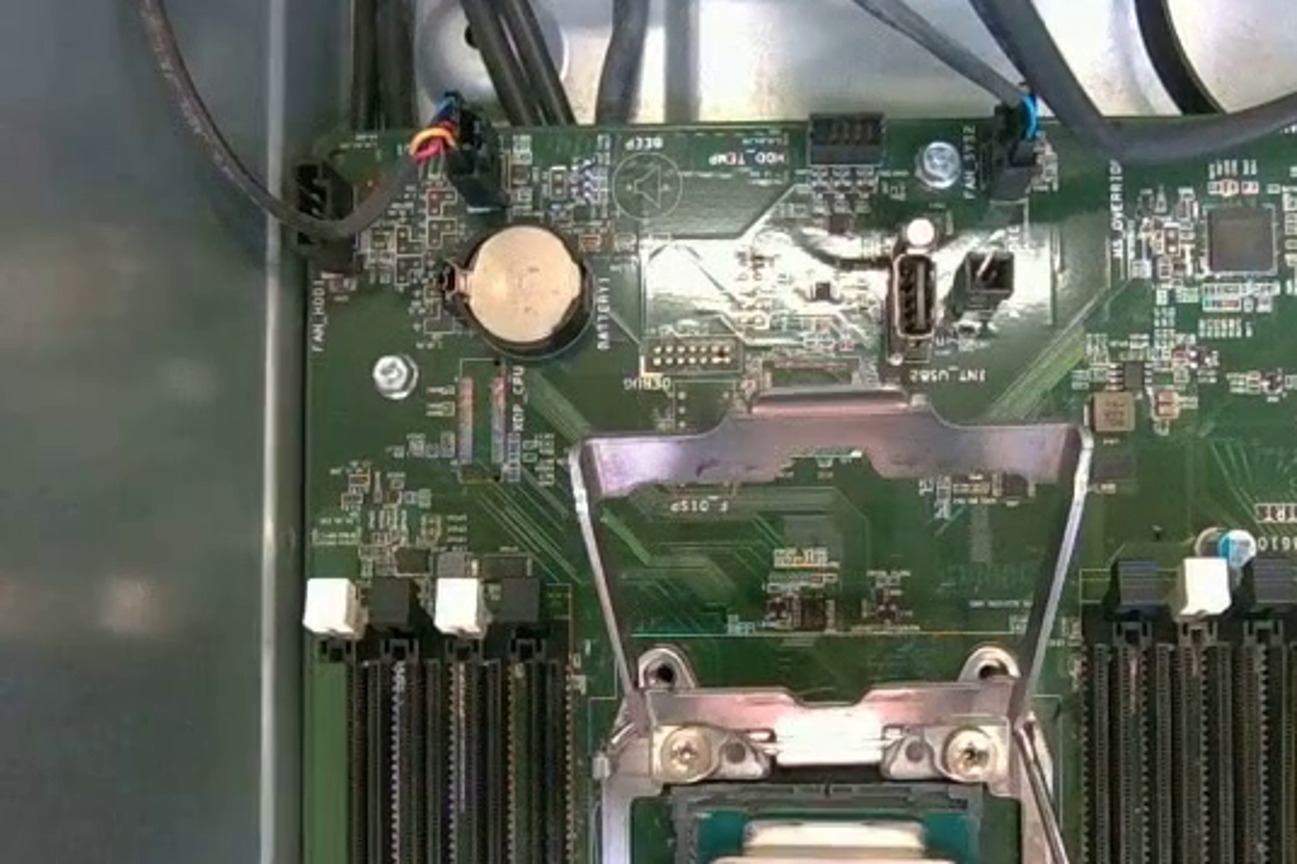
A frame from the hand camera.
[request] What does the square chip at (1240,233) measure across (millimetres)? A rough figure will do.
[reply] 11
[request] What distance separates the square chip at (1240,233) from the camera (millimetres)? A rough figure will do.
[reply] 163
